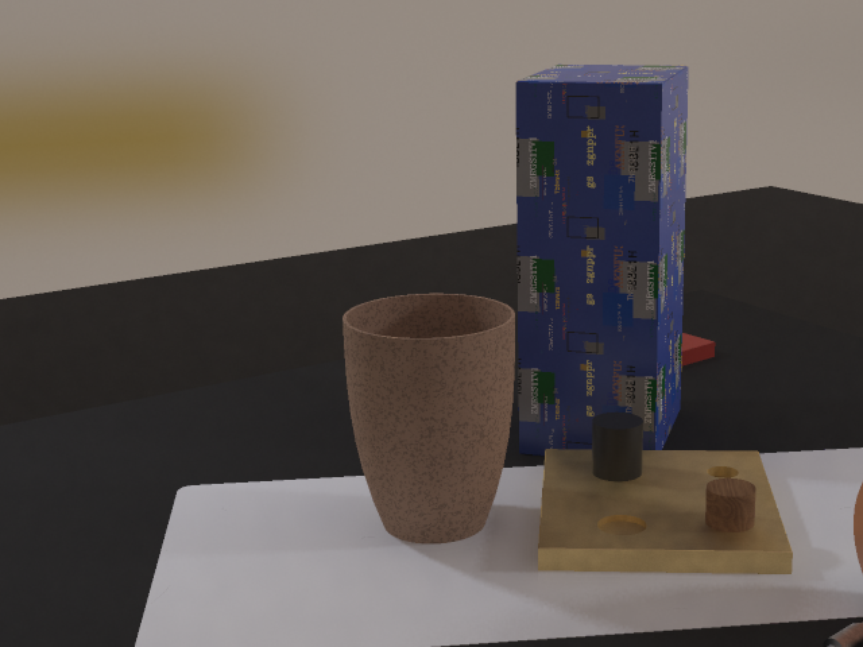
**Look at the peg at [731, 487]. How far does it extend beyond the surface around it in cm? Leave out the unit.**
2

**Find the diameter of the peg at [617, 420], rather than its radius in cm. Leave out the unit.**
3

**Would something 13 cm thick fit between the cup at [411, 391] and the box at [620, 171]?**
no

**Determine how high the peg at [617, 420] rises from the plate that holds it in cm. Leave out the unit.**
3

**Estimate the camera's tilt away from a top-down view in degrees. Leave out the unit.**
74

